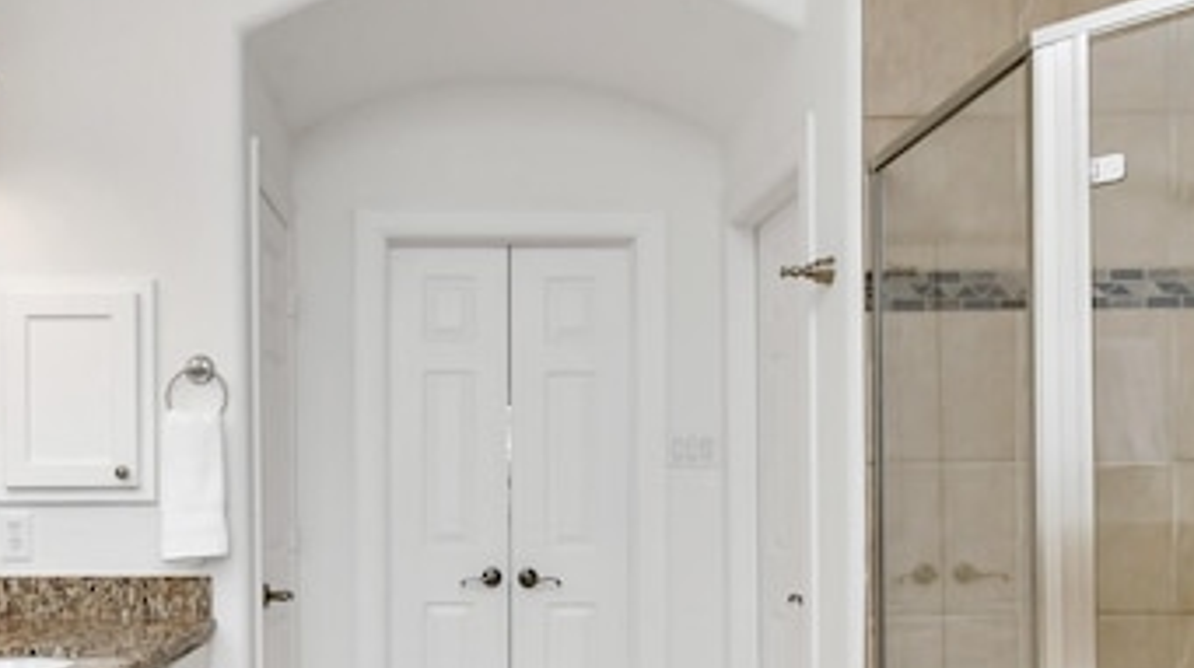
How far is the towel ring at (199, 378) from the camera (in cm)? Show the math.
Opposite edges: (161, 394), (229, 394)
Actual size: about 16.4 cm
Size in the image = 229 - 161 = 68 px
Focal length: about 1050 px
Distance from the camera = focal length * actual size / size in the image = 1050 * 16.4 / 68 = 253.2 cm
